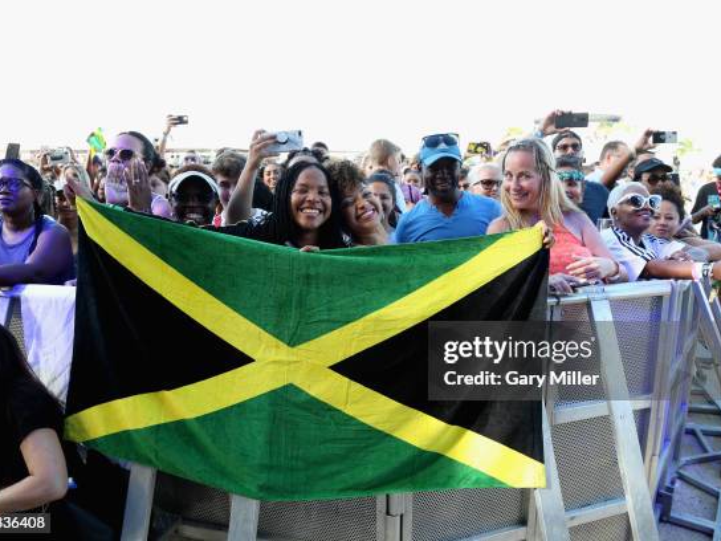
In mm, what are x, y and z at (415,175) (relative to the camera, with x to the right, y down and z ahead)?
(608, -1048, 7259)

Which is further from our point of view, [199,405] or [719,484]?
[719,484]

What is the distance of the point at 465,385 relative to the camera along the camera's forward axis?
8.73ft

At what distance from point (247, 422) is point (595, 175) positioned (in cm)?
488

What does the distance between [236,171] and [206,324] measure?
7.12 feet

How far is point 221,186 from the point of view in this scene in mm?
4730

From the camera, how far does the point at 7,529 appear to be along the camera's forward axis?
7.83ft

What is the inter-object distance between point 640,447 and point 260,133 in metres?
2.52

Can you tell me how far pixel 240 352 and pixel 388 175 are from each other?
2692 millimetres

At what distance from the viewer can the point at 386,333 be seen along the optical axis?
265cm

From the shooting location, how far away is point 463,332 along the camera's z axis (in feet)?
8.75

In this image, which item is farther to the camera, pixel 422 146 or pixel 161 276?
pixel 422 146

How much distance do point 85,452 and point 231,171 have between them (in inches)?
88.4

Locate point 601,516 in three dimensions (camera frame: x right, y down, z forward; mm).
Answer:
(1080, 1104, 2956)

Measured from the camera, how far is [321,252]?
2688 millimetres

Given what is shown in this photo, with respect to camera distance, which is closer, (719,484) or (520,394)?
(520,394)

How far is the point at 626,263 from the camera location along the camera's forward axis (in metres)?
3.51

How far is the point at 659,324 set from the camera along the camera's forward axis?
3.10 m

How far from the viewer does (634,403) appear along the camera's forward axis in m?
3.04

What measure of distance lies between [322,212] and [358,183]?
0.38m

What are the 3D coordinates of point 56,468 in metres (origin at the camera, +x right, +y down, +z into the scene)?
(-1.12, 0.73, 2.40)
